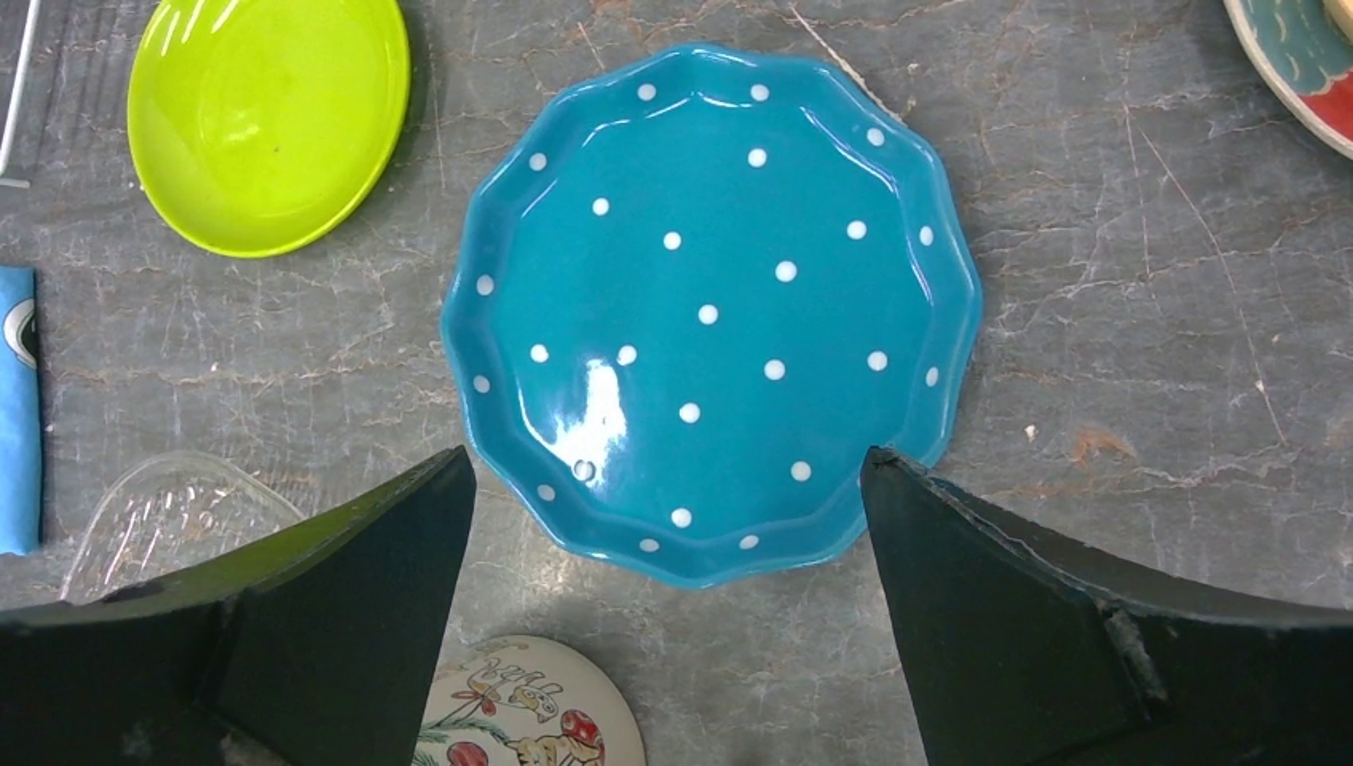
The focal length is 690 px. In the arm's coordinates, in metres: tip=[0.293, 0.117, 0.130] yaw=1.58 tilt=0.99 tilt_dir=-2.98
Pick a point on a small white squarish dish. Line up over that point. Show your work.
Small white squarish dish: at (528, 706)
Spot straight below the gripper: (736, 454)
Error right in the picture: about -0.064 m
Error up in the picture: about -0.082 m
Picture right, in the arm's axes = (cos(yaw), sin(yaw)) = (cos(1.58), sin(1.58)) = (-0.009, 1.000)
Picture up, in the arm's axes = (-sin(yaw), cos(yaw)) = (-1.000, -0.009)
Move = error right * picture right + error up * picture up = -0.064 * (-0.009, 1.000) + (-0.082) * (-1.000, -0.009) = (0.083, -0.063) m
Target = tip + move = (0.293, 0.117) + (0.083, -0.063) = (0.376, 0.054) m
Distance to move = sqrt(0.083^2 + (-0.063)^2) = 0.104 m
Lined up before moving (within 0.02 m)? 0.104 >= 0.02, so no
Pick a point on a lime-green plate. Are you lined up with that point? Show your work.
Lime-green plate: at (270, 78)
Spot straight below the gripper: (736, 454)
Error right in the picture: about -0.218 m
Error up in the picture: about 0.174 m
Picture right, in the arm's axes = (cos(yaw), sin(yaw)) = (cos(1.58), sin(1.58)) = (-0.009, 1.000)
Picture up, in the arm's axes = (-sin(yaw), cos(yaw)) = (-1.000, -0.009)
Move = error right * picture right + error up * picture up = -0.218 * (-0.009, 1.000) + 0.174 * (-1.000, -0.009) = (-0.172, -0.220) m
Target = tip + move = (0.293, 0.117) + (-0.172, -0.220) = (0.121, -0.103) m
Distance to move = sqrt((-0.172)^2 + (-0.220)^2) = 0.279 m
Lined up (within 0.02 m)? 0.279 >= 0.02, so no
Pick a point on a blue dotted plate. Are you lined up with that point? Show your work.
Blue dotted plate: at (712, 315)
Spot straight below the gripper: (736, 454)
Error right in the picture: about -0.009 m
Error up in the picture: about 0.052 m
Picture right, in the arm's axes = (cos(yaw), sin(yaw)) = (cos(1.58), sin(1.58)) = (-0.009, 1.000)
Picture up, in the arm's axes = (-sin(yaw), cos(yaw)) = (-1.000, -0.009)
Move = error right * picture right + error up * picture up = -0.009 * (-0.009, 1.000) + 0.052 * (-1.000, -0.009) = (-0.052, -0.009) m
Target = tip + move = (0.293, 0.117) + (-0.052, -0.009) = (0.241, 0.108) m
Distance to move = sqrt((-0.052)^2 + (-0.009)^2) = 0.053 m
Lined up (within 0.02 m)? 0.053 >= 0.02, so no
